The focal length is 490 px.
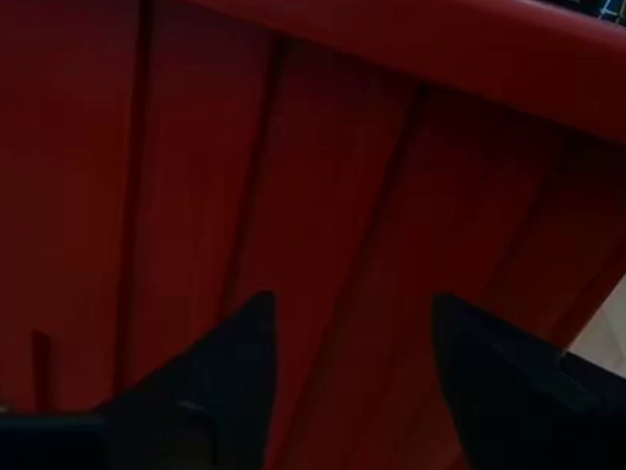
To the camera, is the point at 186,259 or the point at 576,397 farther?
the point at 186,259

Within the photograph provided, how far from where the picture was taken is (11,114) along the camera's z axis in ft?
0.430

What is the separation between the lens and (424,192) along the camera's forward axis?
113mm

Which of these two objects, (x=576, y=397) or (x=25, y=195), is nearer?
(x=576, y=397)

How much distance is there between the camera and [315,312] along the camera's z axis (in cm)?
13.4

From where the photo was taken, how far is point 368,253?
0.403 feet

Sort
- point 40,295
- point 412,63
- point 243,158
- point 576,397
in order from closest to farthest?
point 576,397, point 412,63, point 243,158, point 40,295

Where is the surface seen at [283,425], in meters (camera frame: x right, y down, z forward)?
(-0.010, 0.062, 0.160)

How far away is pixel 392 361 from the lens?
137mm

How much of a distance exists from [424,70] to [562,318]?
0.073 meters

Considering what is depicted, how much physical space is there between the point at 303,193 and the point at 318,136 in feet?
0.050

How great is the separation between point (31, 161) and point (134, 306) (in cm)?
5.2

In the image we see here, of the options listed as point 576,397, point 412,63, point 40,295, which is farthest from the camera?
point 40,295

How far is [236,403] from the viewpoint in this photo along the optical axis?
2.67 inches

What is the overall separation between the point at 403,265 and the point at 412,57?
5.4 centimetres

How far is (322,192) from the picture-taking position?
11.8cm

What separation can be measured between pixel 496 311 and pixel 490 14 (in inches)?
2.86

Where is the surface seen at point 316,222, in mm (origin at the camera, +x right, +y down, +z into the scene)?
(1, -3, 122)

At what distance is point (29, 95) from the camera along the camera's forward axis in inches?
4.97

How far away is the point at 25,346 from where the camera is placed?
0.184 m

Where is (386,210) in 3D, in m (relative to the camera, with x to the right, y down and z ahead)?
(0.017, -0.006, 0.117)

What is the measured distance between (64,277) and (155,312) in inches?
1.30

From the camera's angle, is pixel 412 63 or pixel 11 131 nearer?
pixel 412 63
